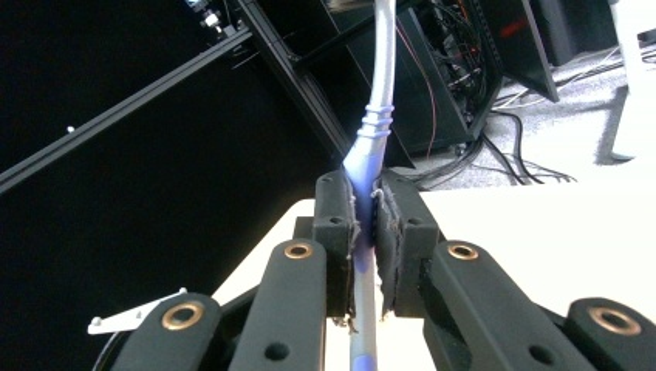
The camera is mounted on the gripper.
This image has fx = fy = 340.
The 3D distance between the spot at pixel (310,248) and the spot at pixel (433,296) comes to 0.03 metres.
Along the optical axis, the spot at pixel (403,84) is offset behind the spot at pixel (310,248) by 1.45 metres.
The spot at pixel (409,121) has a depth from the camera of 1.64 metres.
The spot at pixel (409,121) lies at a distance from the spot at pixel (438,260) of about 1.65 metres.
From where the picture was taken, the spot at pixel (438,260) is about 0.07 metres away.
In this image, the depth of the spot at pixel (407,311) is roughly 0.08 metres.
